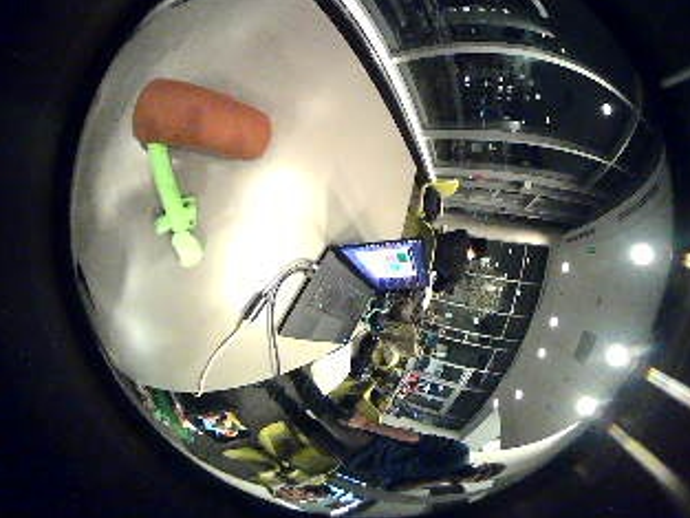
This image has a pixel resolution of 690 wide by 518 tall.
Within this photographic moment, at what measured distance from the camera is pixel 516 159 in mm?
1741

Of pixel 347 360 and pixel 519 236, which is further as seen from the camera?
pixel 519 236

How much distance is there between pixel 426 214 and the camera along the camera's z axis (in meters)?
1.749

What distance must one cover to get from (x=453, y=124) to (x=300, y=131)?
260.9 centimetres

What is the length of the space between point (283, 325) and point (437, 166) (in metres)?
3.413

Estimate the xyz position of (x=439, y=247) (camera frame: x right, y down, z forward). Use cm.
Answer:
(67.5, -5.4, 107.1)

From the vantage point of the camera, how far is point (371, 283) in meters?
0.631

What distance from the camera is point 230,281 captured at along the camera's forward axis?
271 millimetres

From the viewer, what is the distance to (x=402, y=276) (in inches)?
20.83

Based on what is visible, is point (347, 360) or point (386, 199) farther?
point (347, 360)

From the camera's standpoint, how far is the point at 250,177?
0.238 m

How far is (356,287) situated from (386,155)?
1.640ft

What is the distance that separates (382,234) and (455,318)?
18.901 ft

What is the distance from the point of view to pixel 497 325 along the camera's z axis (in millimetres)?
3847

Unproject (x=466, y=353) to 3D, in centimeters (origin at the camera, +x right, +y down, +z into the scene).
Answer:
(389.1, 355.2, 448.9)

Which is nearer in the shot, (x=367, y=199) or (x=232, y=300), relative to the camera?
(x=232, y=300)

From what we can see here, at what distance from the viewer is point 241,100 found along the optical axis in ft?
0.527

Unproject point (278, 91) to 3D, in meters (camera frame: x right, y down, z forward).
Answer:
(-0.139, -0.290, 0.192)

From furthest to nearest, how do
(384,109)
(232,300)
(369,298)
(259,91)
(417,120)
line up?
(417,120) > (369,298) > (384,109) > (232,300) > (259,91)

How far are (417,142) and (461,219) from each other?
9.674 ft

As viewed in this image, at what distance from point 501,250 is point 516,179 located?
10.543ft

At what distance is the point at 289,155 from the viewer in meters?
0.273

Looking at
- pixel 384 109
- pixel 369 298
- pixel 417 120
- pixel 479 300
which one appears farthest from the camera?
pixel 479 300
